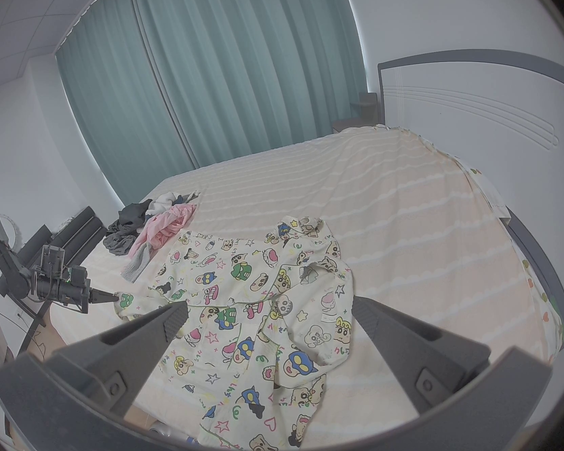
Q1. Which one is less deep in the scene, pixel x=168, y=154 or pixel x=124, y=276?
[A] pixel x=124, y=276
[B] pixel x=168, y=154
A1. A

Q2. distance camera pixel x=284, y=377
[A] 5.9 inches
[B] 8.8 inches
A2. B

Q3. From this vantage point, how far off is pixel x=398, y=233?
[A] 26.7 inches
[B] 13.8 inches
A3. B

